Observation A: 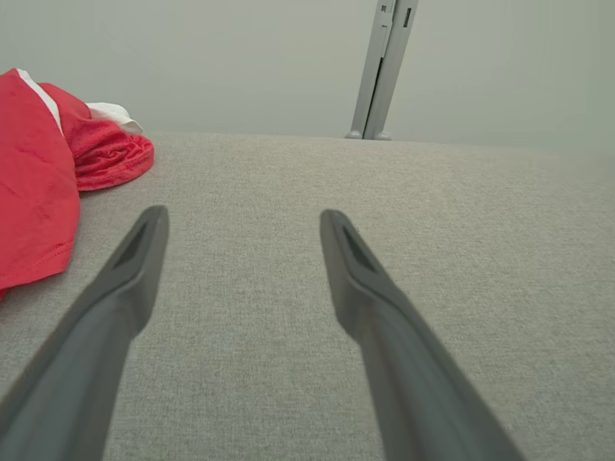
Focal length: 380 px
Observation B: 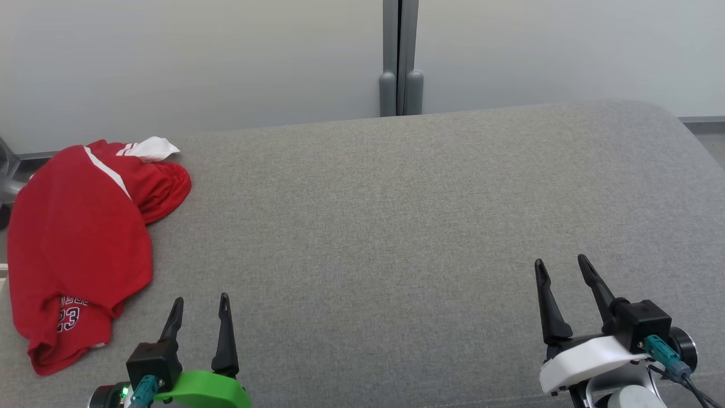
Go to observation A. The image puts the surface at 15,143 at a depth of 25.7 cm.
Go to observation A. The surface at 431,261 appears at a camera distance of 32.1 cm.
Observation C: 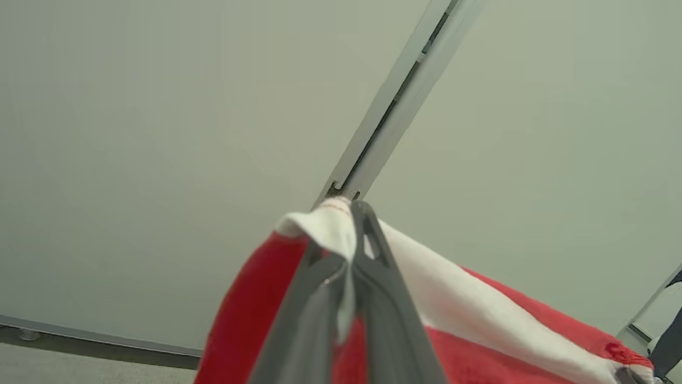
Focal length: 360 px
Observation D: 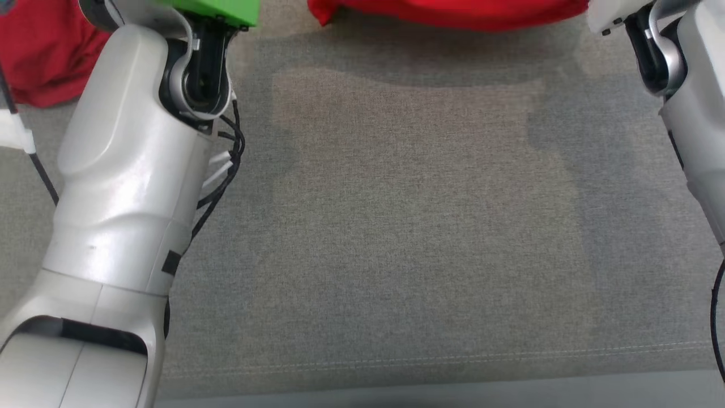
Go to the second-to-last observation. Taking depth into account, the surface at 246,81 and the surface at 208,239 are 27.3 cm apart.
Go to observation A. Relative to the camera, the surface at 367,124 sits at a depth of 89.8 cm.
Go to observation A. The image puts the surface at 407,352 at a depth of 7.1 cm.
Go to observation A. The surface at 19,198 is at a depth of 24.0 cm.
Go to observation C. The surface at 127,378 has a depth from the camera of 29.4 cm.
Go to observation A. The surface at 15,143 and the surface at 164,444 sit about 24.5 cm from each other.
